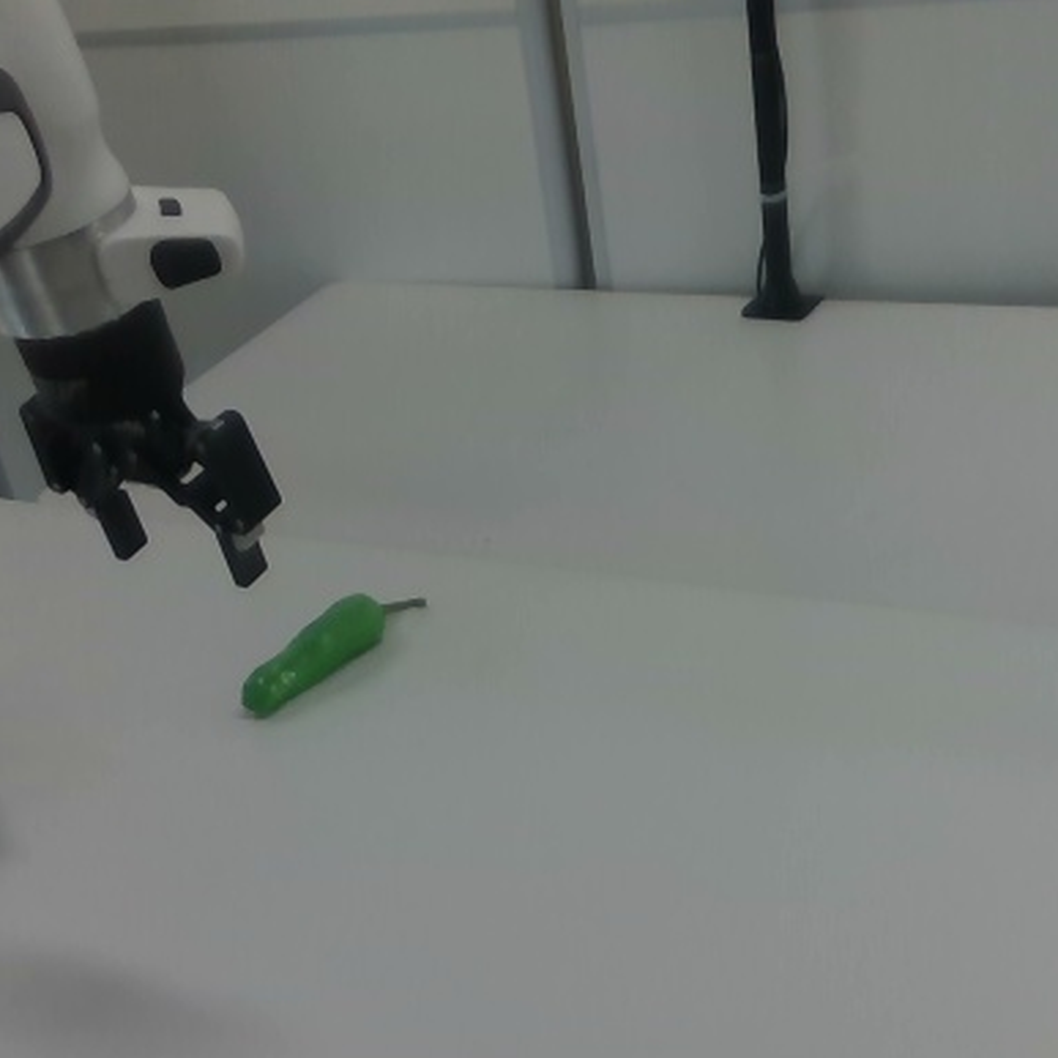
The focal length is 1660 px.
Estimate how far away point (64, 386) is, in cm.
83.0
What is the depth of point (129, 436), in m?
0.872
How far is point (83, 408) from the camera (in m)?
0.836
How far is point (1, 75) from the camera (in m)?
0.722
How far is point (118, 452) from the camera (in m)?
0.887
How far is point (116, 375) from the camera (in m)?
0.828
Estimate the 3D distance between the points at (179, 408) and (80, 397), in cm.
5.1
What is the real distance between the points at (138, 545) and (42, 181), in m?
0.273
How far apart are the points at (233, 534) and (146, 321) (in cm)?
12.3
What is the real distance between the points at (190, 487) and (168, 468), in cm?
1.5
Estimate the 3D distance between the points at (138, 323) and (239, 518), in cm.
11.1
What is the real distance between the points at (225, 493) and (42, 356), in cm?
11.2
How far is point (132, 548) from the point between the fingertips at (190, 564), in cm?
4.3
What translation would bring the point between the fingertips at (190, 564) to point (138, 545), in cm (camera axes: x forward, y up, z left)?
2.2, 1.2, 3.5
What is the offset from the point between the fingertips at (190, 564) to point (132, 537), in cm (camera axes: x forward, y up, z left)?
1.8, 1.7, 3.7
